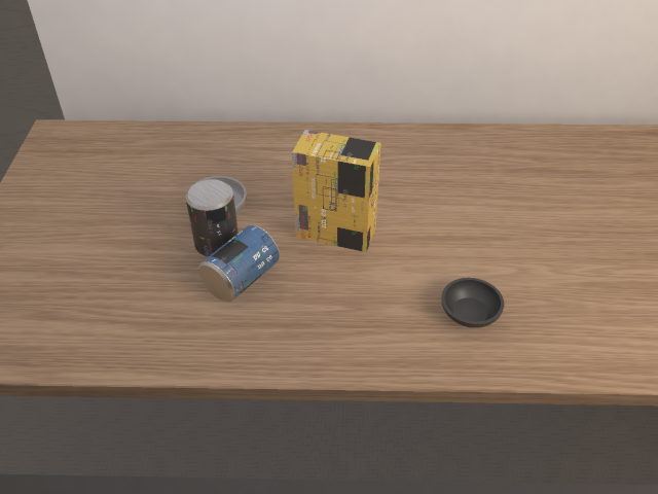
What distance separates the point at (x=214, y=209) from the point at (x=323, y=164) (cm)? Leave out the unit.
18.0

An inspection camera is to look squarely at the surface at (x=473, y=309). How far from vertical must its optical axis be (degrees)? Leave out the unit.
0

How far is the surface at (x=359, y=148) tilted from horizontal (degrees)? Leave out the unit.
0

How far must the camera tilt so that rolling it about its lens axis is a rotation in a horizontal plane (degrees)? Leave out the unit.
46

